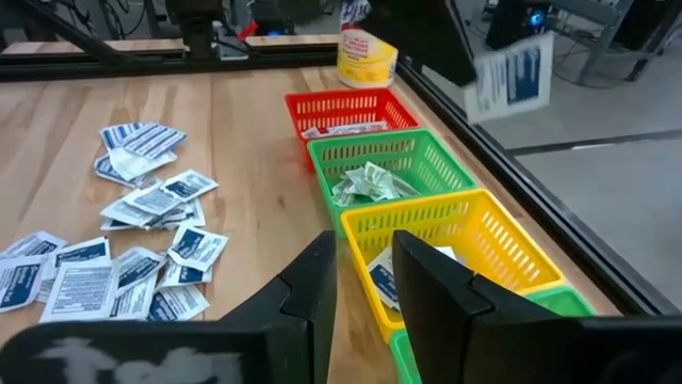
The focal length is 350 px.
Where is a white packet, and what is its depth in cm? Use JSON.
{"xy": [178, 302], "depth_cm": 28.8}
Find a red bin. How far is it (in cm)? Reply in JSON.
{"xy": [330, 108], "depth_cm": 49.1}
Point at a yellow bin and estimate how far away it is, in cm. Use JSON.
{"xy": [460, 220], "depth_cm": 35.6}
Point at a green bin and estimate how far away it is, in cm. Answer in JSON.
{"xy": [408, 153], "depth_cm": 43.1}
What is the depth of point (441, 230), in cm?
35.7
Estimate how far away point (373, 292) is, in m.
0.250
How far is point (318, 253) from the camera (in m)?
0.089
